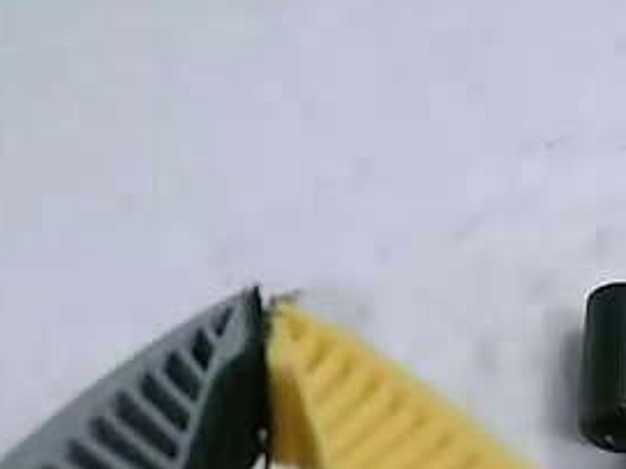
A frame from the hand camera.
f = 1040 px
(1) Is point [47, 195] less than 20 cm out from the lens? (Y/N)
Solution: N
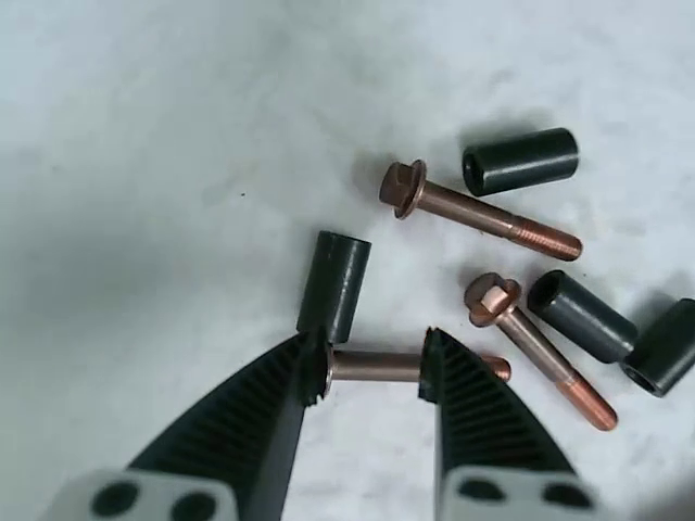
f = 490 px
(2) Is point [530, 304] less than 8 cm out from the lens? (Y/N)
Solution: N
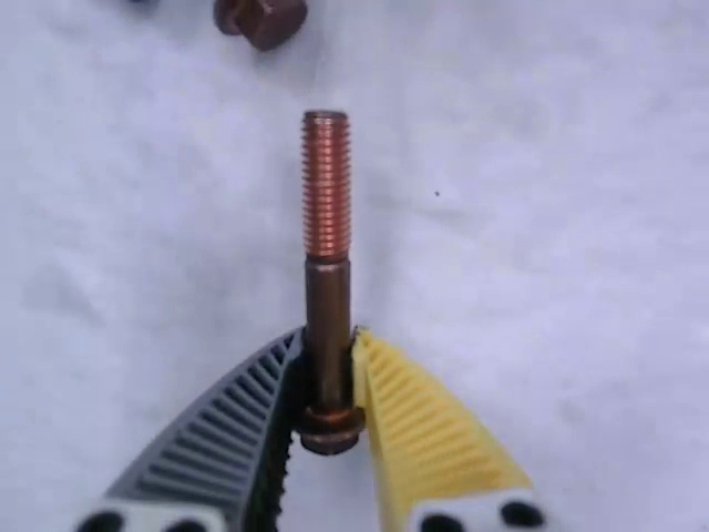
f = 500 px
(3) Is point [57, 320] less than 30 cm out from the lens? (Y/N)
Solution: Y
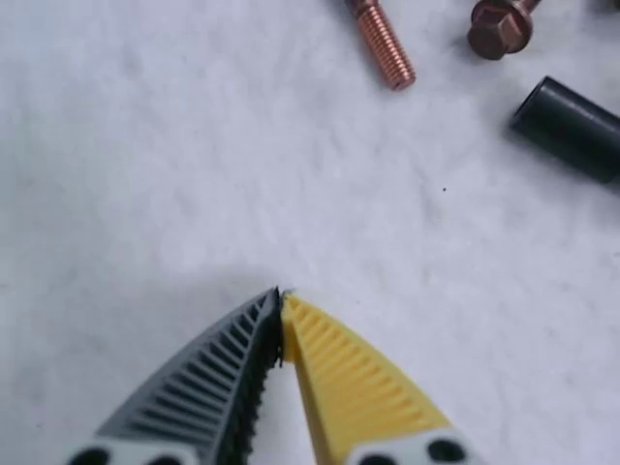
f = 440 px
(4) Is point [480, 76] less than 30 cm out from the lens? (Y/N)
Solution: Y
